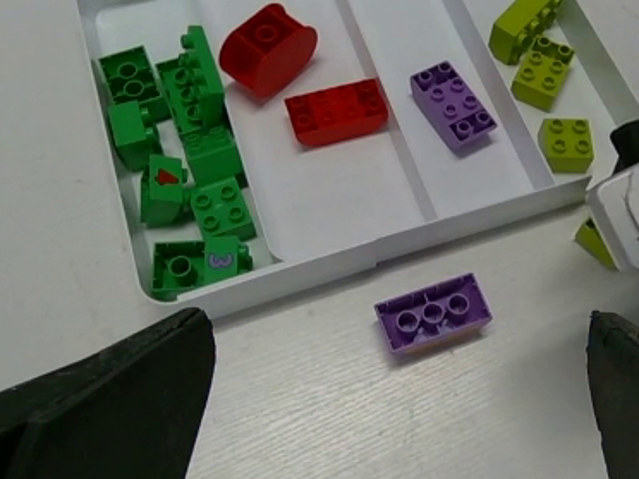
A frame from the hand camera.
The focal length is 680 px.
- Which edge of the green lego near (531, 12), left or right as the camera sees it, should a person grab to hold it at the end nearest the gripper?
- left
- Treating the picture as a map oriented with south at the top, which is further south: the green lego near (531, 12) or the purple brick near (444, 97)?
- the green lego
- Suppose a haze effect is added that grows stronger toward the bottom of the picture; which of the green lego near (531, 12) or the purple brick near (444, 97) looks hazier?
- the purple brick
